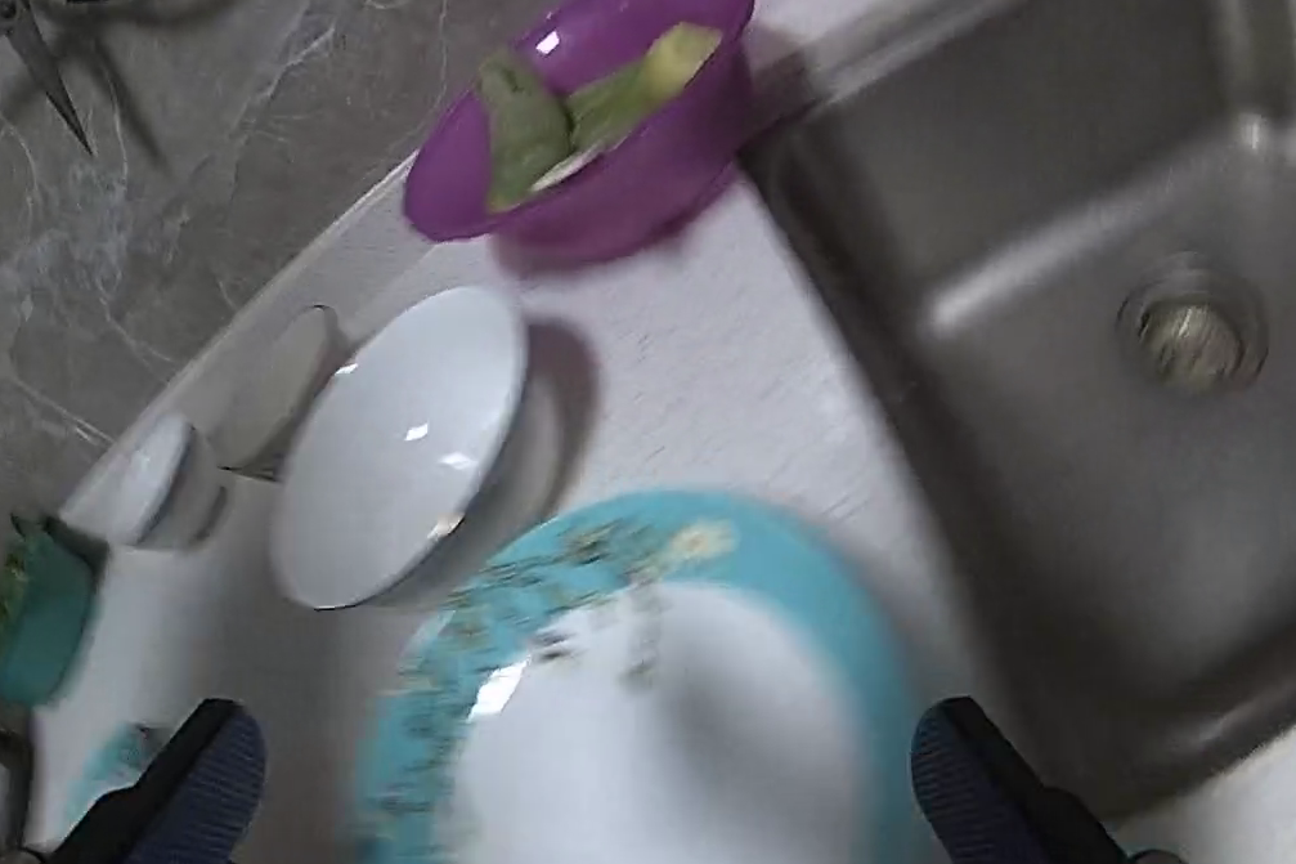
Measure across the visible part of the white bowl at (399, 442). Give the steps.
Actual size ~ 15.5 cm
Opposite edges: (304, 603), (489, 291)
Apparent size = sqrt((489 - 304)**2 + (603 - 291)**2) = 363 px
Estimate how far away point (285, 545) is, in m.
0.340
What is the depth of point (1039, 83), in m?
0.379
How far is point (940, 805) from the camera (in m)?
0.095
